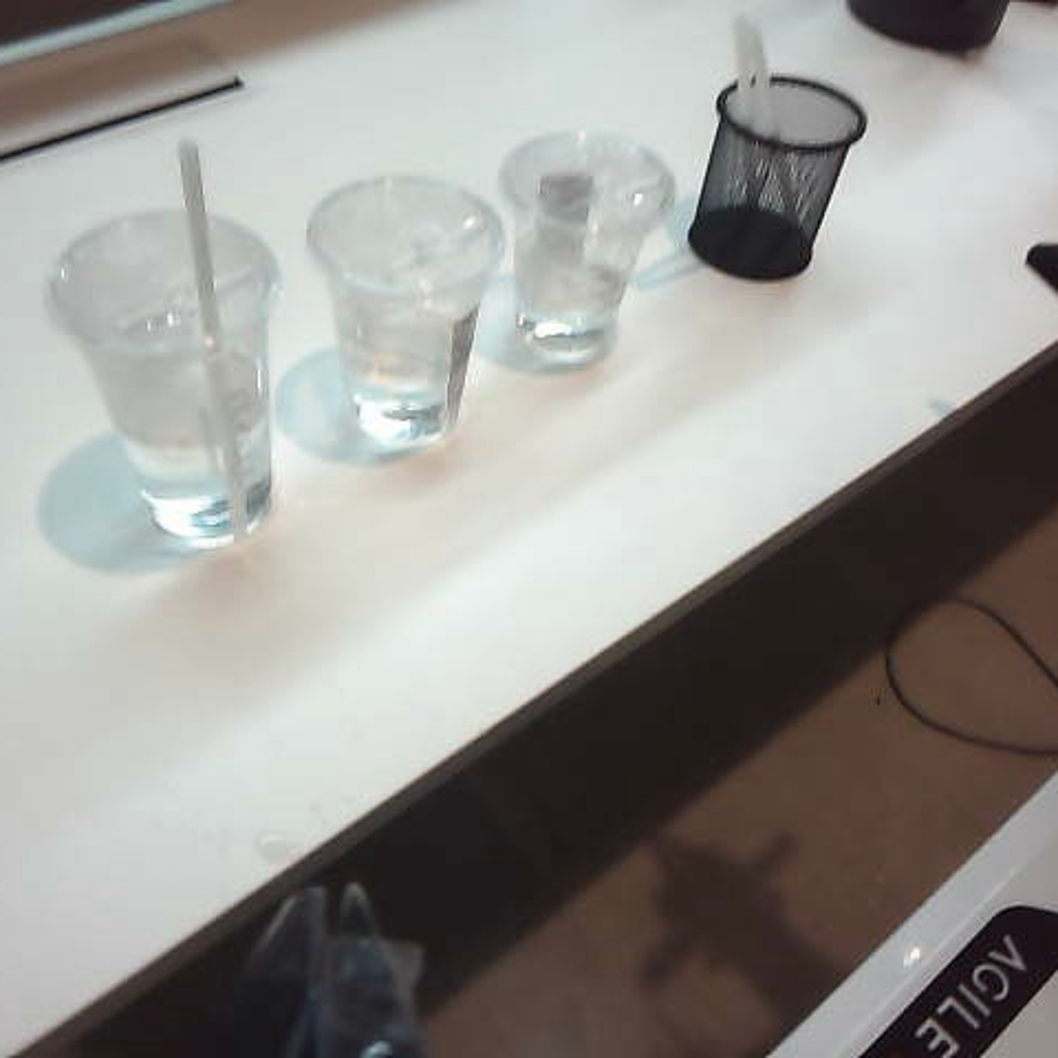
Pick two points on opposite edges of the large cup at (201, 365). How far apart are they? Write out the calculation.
Physical size ≈ 15.8 cm
Opposite edges: (129, 217), (270, 504)
Size in the image = √((270 - 129)² + (504 - 217)²) = 320 px
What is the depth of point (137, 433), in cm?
44.7
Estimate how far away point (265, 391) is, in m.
0.471
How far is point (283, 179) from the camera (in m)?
0.731
